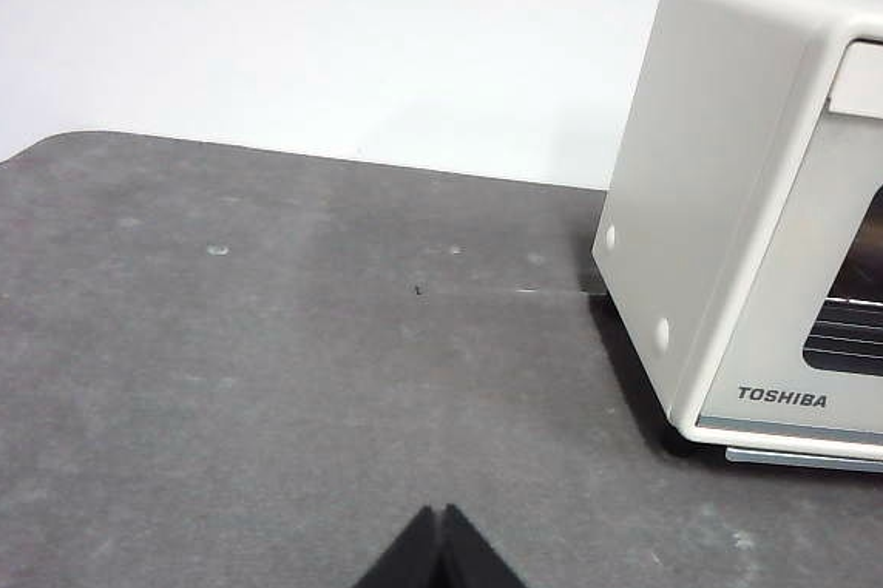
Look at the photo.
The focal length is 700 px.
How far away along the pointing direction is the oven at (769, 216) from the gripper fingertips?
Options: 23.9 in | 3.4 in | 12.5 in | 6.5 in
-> 6.5 in
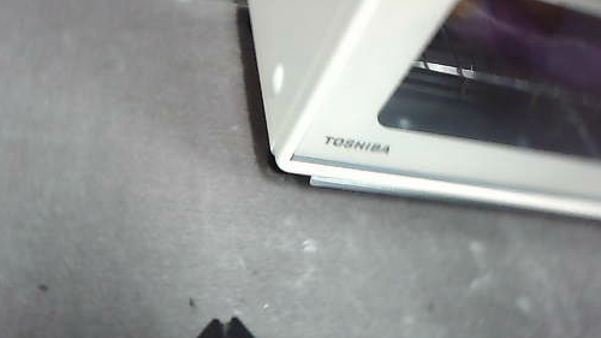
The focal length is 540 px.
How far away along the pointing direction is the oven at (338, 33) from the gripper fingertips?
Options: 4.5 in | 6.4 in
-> 6.4 in
